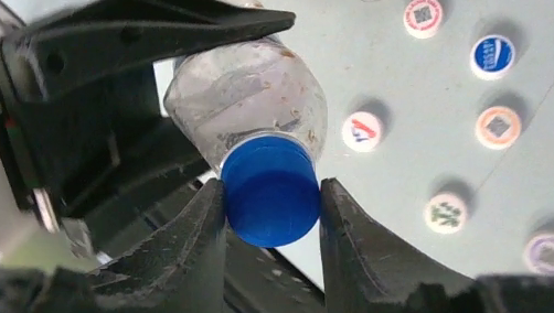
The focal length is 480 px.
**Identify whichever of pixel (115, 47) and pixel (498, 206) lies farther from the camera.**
Pixel (498, 206)

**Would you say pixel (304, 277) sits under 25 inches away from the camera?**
Yes

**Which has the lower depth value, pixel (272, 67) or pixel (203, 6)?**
Pixel (272, 67)

